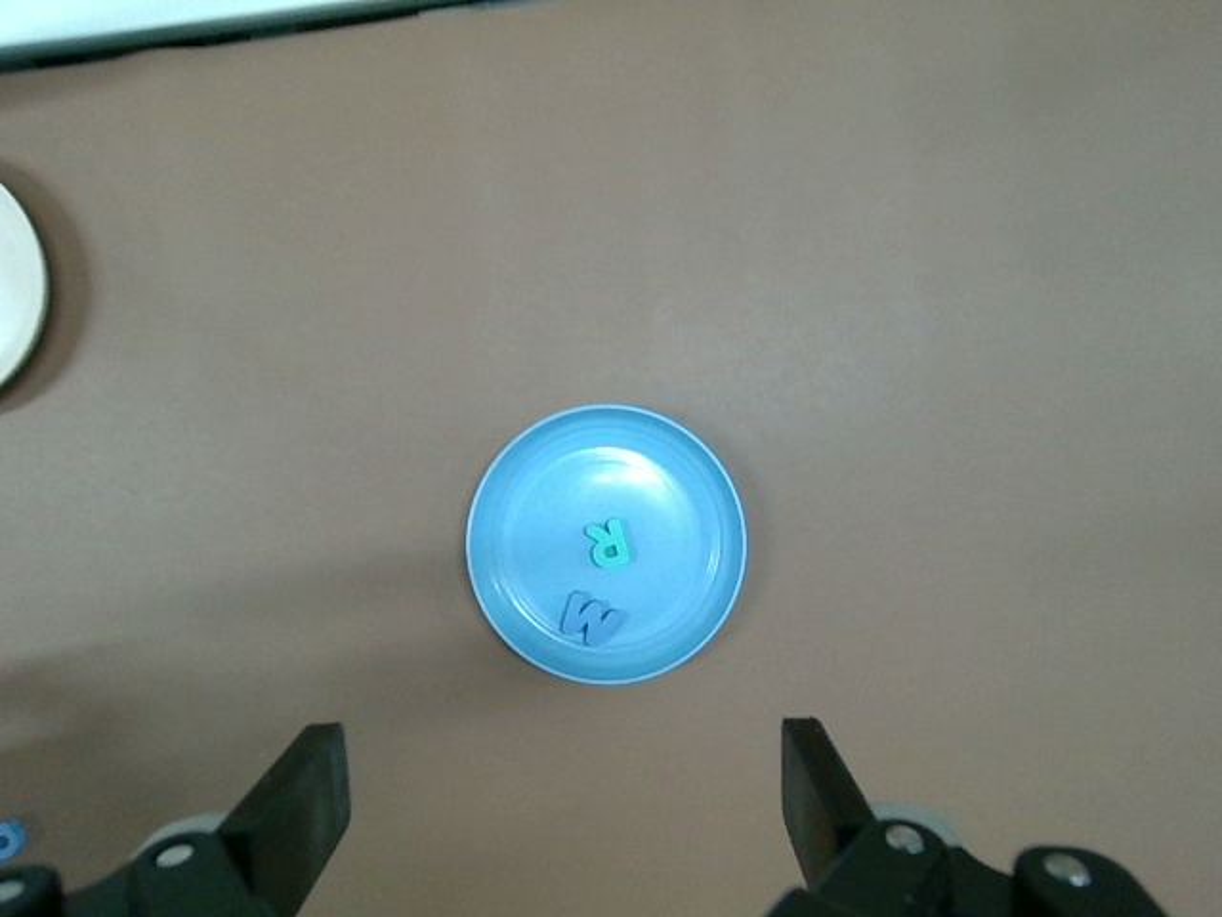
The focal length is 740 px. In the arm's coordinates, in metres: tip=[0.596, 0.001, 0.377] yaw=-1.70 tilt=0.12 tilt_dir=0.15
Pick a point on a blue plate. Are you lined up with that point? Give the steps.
Blue plate: at (604, 526)
Spot straight below the gripper: (613, 543)
Gap right in the picture: about -0.007 m
Gap up in the picture: about 0.012 m
Picture right, in the arm's axes = (cos(yaw), sin(yaw)) = (cos(-1.70), sin(-1.70)) = (-0.129, -0.992)
Picture up, in the arm's axes = (-sin(yaw), cos(yaw)) = (0.992, -0.129)
Move = gap right * picture right + gap up * picture up = -0.007 * (-0.129, -0.992) + 0.012 * (0.992, -0.129) = (0.013, 0.005) m
Target = tip + move = (0.596, 0.001) + (0.013, 0.005) = (0.609, 0.006) m
Length of the move = sqrt(0.013^2 + 0.005^2) = 0.014 m
Lined up (within 0.02 m)? 0.014 < 0.02, so yes
